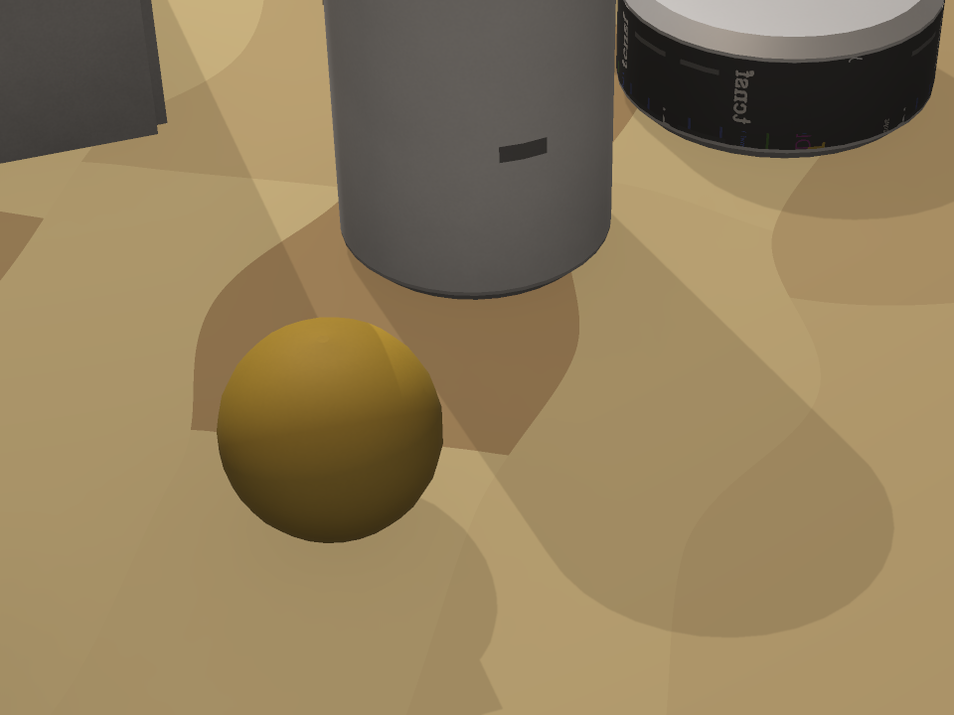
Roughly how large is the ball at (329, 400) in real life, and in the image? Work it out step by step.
Real size ≈ 4.4 cm
Endpoints: (329, 317), (329, 542)
Size in the image = 542 - 317 = 225 px
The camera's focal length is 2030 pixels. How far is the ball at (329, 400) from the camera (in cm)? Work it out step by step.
Distance from the camera = focal length * real size / size in the image = 2030 * 4.4 / 225 = 39.7 cm
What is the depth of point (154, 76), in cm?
53.3
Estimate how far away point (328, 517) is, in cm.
38.7
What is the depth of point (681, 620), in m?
0.389
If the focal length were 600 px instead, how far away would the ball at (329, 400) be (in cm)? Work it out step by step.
Distance from the camera = focal length * real size / size in the image = 600 * 4.4 / 225 = 11.7 cm
